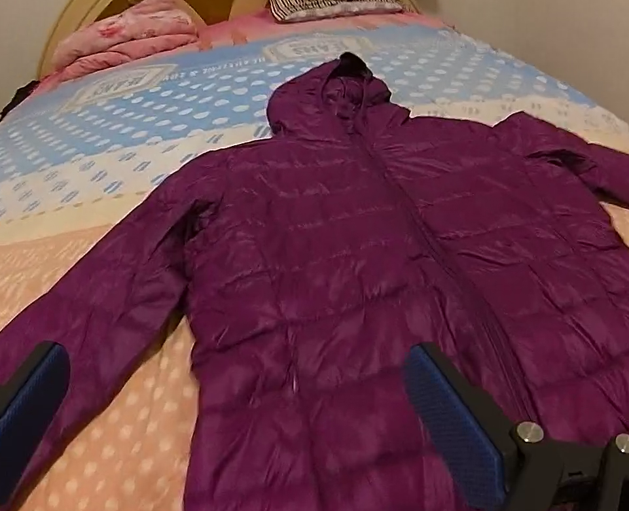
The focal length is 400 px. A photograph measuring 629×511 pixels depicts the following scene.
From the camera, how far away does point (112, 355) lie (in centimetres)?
27.5

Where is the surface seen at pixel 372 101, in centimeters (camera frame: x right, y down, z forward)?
(9.8, -23.8, 60.2)

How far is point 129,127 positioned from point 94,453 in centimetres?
65.4

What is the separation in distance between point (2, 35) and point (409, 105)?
2054 millimetres

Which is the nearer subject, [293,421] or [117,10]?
[293,421]

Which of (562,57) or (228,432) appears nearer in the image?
(228,432)

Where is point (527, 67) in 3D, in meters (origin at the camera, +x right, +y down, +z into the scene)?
(0.562, -0.447, 0.839)

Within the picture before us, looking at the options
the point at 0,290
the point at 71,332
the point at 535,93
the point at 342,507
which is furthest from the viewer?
the point at 535,93

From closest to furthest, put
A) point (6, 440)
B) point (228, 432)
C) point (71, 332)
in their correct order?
point (6, 440) < point (228, 432) < point (71, 332)

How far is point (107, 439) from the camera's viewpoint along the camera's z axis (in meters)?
0.231

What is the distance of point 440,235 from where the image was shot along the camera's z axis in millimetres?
347

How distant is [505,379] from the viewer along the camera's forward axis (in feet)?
0.790

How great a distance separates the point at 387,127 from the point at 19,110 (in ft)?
4.040

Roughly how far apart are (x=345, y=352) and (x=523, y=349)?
5.07 inches

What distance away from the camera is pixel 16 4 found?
130.0 centimetres

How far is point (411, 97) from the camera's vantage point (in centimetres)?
70.3

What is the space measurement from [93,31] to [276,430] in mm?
1527

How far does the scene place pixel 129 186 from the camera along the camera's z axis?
52.0 centimetres

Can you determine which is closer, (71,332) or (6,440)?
(6,440)

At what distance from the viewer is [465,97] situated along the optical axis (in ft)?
2.278

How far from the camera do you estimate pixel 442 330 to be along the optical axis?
0.896 ft

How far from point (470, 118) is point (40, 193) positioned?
28.56 inches

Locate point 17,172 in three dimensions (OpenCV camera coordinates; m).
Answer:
(-0.562, -0.155, 0.613)
